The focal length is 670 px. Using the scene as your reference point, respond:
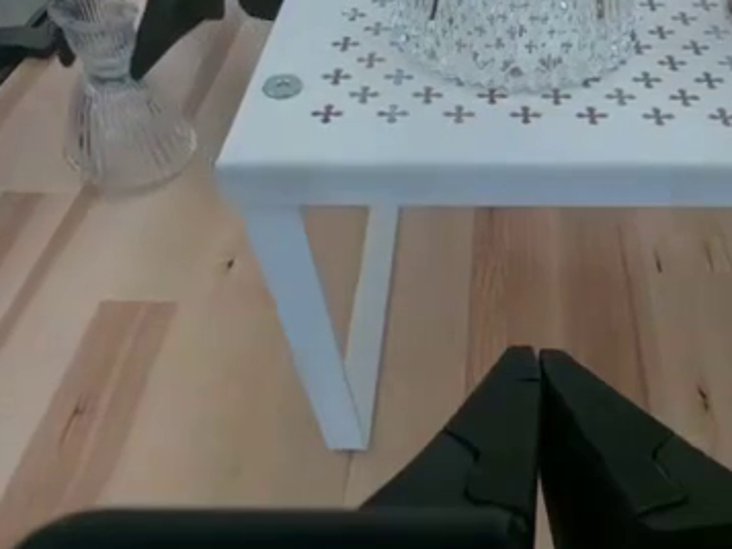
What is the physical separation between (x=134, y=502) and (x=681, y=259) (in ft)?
0.861

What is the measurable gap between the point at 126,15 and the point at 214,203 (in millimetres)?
99

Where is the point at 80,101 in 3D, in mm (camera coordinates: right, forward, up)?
(-143, 365, 89)

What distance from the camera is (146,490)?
0.886 feet

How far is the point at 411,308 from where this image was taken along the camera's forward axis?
0.312m

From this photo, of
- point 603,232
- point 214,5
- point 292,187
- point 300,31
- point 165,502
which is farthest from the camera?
point 214,5

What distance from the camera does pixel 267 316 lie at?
1.045 ft

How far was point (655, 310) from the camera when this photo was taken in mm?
293

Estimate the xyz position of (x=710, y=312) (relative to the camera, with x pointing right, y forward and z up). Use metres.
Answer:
(0.159, 0.288, -0.018)

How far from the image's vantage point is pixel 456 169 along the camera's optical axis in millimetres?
146

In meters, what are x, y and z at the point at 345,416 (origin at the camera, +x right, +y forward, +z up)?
(-0.006, 0.247, -0.052)

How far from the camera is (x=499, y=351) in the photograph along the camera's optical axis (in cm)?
29.0

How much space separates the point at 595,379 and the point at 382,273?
241 millimetres

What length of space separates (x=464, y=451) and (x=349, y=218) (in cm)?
29.0

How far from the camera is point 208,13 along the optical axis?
35.8 cm

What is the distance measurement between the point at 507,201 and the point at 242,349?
186mm

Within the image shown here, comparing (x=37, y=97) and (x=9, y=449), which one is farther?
(x=37, y=97)

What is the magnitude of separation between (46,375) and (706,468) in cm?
30.1

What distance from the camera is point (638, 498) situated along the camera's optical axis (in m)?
0.057

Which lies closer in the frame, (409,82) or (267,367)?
(409,82)

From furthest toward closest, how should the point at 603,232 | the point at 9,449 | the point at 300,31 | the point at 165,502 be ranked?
the point at 603,232, the point at 9,449, the point at 165,502, the point at 300,31

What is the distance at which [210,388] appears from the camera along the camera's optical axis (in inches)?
11.66

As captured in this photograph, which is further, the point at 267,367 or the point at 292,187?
the point at 267,367
